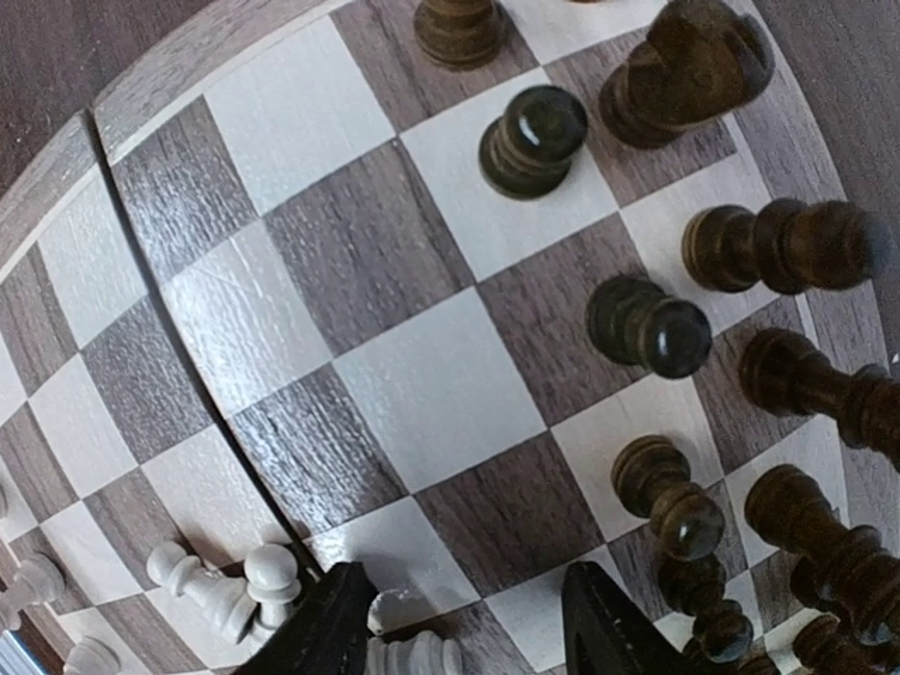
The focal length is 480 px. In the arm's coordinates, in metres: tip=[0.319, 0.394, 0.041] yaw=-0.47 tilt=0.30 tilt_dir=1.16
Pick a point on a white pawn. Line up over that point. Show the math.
White pawn: pixel (222, 598)
Spot straight below the gripper: (464, 585)
Gap right in the picture ≈ -0.057 m
Gap up in the picture ≈ -0.005 m
Picture right, in the arm's axes = (cos(yaw), sin(yaw)) = (cos(-0.47), sin(-0.47)) = (0.892, -0.453)
Picture up, in the arm's axes = (-sin(yaw), cos(yaw)) = (0.453, 0.892)
Move = gap right × picture right + gap up × picture up = -0.057 × (0.892, -0.453) + (-0.005) × (0.453, 0.892) = (-0.053, 0.021) m
New position = tip + move = (0.319, 0.394) + (-0.053, 0.021) = (0.266, 0.415) m
Distance to move = √((-0.053)² + 0.021²) = 0.057 m
Already lined up (within 0.02 m)? 0.057 ≥ 0.02, so no
